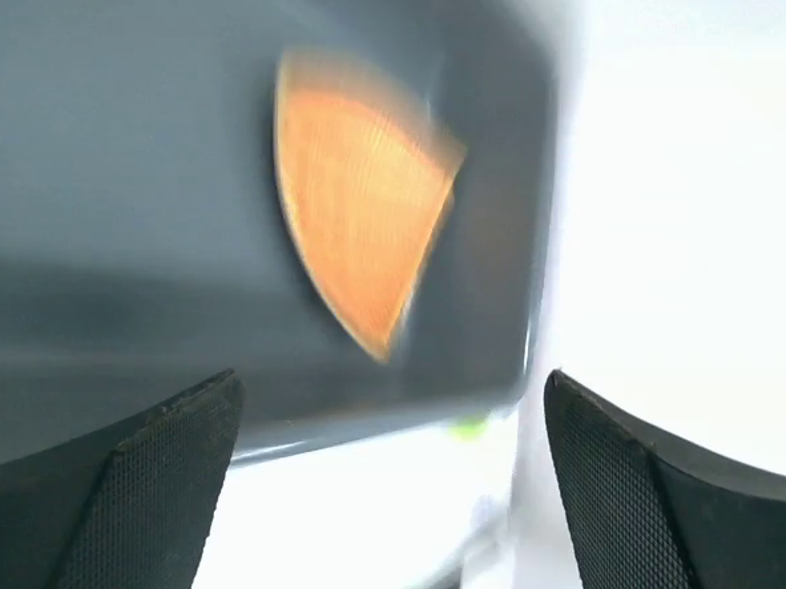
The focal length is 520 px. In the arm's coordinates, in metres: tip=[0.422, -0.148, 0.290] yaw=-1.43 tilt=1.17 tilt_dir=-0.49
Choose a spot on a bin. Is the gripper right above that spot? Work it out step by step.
Bin: at (145, 154)
Spot straight below the gripper: (34, 333)
Gap right in the image ≈ 0.066 m
Gap up in the image ≈ 0.119 m
Image right, in the arm's axes = (cos(yaw), sin(yaw)) = (cos(-1.43), sin(-1.43)) = (0.140, -0.990)
Image up, in the arm's axes = (-sin(yaw), cos(yaw)) = (0.990, 0.140)
Move = gap right × image right + gap up × image up = 0.066 × (0.140, -0.990) + 0.119 × (0.990, 0.140) = (0.127, -0.049) m
Goal = tip + move = (0.422, -0.148) + (0.127, -0.049) = (0.549, -0.197) m
Distance to move = √(0.127² + (-0.049)²) = 0.136 m
Lined up (within 0.02 m)? 0.136 ≥ 0.02, so no
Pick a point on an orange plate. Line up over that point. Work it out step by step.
Orange plate: at (358, 194)
Spot straight below the gripper: (34, 333)
Gap right in the image ≈ 0.262 m
Gap up in the image ≈ 0.120 m
Image right, in the arm's axes = (cos(yaw), sin(yaw)) = (cos(-1.43), sin(-1.43)) = (0.140, -0.990)
Image up, in the arm's axes = (-sin(yaw), cos(yaw)) = (0.990, 0.140)
Move = gap right × image right + gap up × image up = 0.262 × (0.140, -0.990) + 0.120 × (0.990, 0.140) = (0.155, -0.243) m
Goal = tip + move = (0.422, -0.148) + (0.155, -0.243) = (0.577, -0.391) m
Distance to move = √(0.155² + (-0.243)²) = 0.288 m
Lined up to begin with (within 0.02 m)? 0.288 ≥ 0.02, so no
